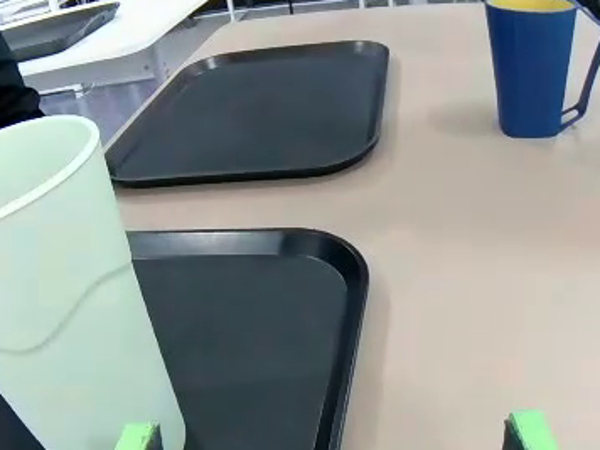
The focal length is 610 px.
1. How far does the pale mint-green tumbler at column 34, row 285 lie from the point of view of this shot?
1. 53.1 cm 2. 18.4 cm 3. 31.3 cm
2. 18.4 cm
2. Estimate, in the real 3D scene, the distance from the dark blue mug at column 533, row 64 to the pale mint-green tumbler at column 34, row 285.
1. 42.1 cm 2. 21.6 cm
1. 42.1 cm
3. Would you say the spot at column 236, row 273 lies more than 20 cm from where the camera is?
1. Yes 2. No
1. Yes
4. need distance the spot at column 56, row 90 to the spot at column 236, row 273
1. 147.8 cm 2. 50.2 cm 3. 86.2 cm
3. 86.2 cm
